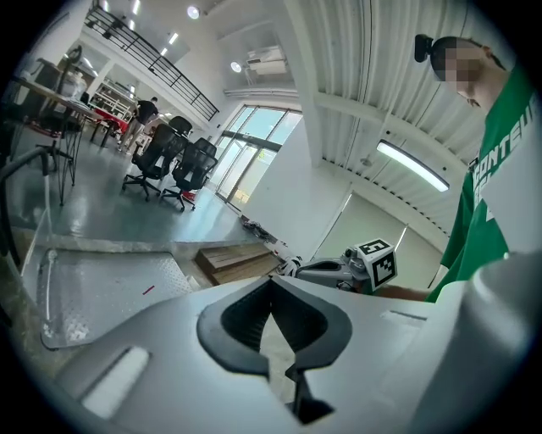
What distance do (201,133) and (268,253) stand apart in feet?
22.04

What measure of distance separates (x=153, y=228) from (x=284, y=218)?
9.162 feet

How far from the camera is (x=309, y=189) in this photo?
3226 millimetres

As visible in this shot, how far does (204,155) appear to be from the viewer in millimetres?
1594

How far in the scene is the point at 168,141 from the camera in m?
1.24

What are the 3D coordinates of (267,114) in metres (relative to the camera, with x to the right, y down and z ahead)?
(-0.099, -4.299, 4.609)

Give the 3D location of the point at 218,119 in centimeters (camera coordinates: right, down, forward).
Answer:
(-251.1, -474.1, 526.5)

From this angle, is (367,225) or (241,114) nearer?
(367,225)

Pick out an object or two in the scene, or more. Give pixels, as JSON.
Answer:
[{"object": "cart", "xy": [92, 285]}]

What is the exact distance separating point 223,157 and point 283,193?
341.4 centimetres

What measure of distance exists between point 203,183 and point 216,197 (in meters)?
2.54

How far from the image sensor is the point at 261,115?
4703 millimetres

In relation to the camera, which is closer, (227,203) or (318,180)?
(318,180)

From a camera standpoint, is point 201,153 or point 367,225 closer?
point 201,153

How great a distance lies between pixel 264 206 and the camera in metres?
3.61

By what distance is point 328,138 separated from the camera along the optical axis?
7.348 feet

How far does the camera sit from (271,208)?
11.558 feet

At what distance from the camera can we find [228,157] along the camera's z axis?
498.9cm
